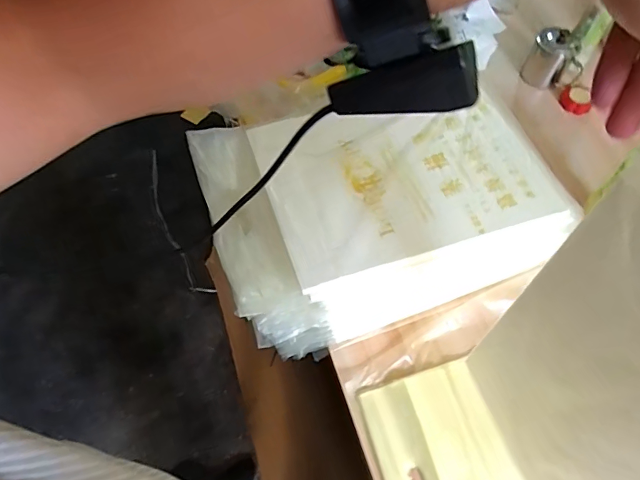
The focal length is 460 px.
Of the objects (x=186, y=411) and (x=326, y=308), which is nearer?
(x=326, y=308)

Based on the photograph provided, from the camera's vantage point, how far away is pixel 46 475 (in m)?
0.251

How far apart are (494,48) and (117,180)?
1512mm

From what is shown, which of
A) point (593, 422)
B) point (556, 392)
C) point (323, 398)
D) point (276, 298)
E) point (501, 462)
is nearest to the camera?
point (593, 422)

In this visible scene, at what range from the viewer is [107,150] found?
177.5 centimetres

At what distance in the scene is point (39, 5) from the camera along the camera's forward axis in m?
0.199

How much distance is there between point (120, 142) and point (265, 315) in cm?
148.3

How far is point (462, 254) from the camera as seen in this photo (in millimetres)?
595

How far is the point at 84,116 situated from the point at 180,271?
1.428 metres

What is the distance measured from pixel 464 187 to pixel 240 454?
3.674 ft

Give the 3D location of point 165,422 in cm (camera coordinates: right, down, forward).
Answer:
(-47.0, 55.5, 138.4)

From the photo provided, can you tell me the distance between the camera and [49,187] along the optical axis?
1.786m

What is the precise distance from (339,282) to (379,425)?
9.27 inches

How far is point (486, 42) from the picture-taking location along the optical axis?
97.6cm

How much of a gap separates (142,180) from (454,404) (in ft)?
5.395

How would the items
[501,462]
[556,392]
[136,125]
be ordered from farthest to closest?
[136,125]
[501,462]
[556,392]

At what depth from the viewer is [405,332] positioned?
700 mm

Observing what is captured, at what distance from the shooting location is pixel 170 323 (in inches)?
60.13

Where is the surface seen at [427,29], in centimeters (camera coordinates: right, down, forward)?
(4.7, -9.3, 20.1)

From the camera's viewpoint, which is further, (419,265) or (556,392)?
(419,265)

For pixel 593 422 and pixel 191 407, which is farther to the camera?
pixel 191 407

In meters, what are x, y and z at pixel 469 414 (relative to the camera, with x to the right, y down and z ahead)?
(0.213, 0.248, 0.648)

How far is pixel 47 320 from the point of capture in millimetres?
1490
